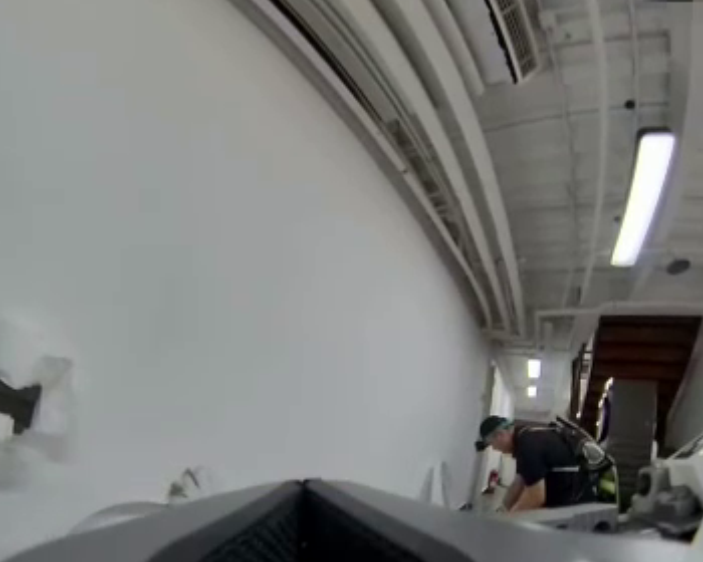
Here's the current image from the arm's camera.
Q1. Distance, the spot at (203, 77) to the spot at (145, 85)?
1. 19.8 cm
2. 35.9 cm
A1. 1. 19.8 cm

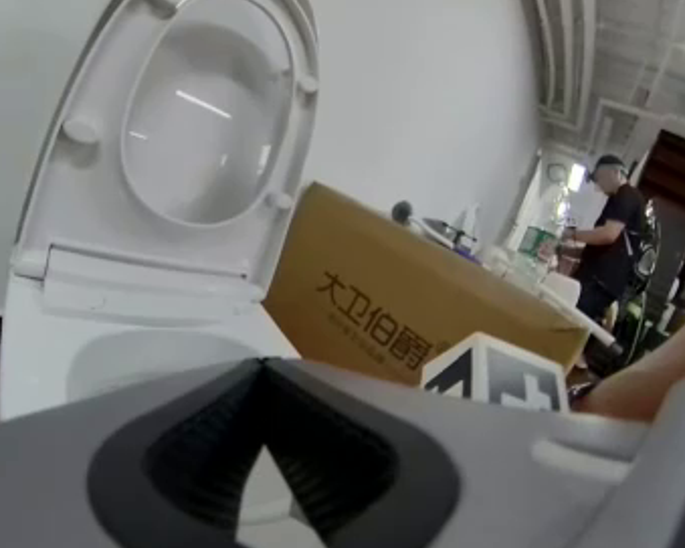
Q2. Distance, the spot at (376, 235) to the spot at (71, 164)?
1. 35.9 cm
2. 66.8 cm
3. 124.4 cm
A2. 2. 66.8 cm

